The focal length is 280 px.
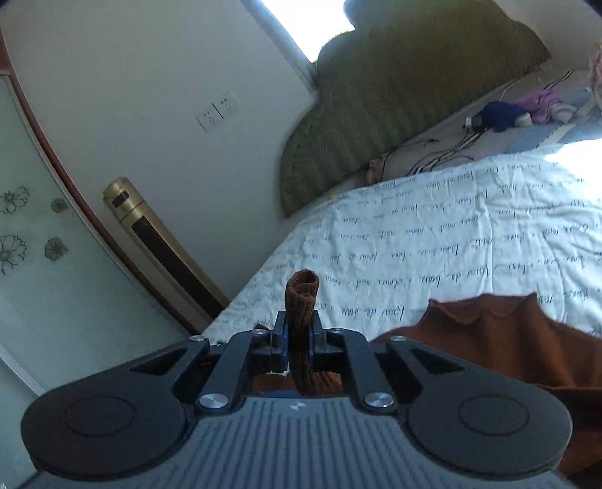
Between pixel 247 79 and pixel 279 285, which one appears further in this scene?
pixel 247 79

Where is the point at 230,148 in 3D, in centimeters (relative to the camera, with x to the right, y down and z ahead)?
(-27.0, -42.1, 107.2)

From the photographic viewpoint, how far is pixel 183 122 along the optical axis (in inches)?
39.48

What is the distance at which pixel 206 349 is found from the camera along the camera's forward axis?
8.5cm

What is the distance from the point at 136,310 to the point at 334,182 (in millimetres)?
1015

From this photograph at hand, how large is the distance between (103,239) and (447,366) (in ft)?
4.47

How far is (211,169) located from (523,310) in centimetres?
112.4

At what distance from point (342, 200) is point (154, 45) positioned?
1.04 m

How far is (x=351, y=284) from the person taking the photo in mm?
514

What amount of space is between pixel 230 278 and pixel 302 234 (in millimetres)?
595

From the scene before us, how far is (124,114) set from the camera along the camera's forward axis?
935 mm

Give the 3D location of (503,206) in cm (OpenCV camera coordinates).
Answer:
(37.7, -8.1, 40.7)

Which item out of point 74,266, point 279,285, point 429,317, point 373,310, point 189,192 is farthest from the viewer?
point 189,192

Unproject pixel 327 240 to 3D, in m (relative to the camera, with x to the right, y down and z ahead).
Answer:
(0.073, -0.025, 0.667)

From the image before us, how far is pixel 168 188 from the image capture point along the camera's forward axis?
108.8 centimetres

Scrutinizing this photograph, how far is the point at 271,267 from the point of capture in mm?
771

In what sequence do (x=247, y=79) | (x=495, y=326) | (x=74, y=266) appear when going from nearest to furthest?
(x=495, y=326)
(x=74, y=266)
(x=247, y=79)

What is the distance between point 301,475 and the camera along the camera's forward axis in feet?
0.12

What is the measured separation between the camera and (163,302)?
1.25 meters

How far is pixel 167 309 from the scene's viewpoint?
1261mm

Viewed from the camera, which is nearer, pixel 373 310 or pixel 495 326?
pixel 495 326

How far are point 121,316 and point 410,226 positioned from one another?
3.511 ft

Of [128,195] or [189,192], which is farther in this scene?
[189,192]
